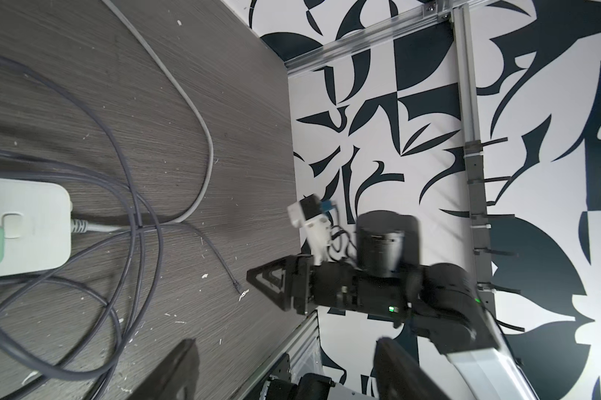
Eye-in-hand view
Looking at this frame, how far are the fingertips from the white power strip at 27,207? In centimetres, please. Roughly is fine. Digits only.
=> 25
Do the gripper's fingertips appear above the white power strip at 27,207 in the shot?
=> no
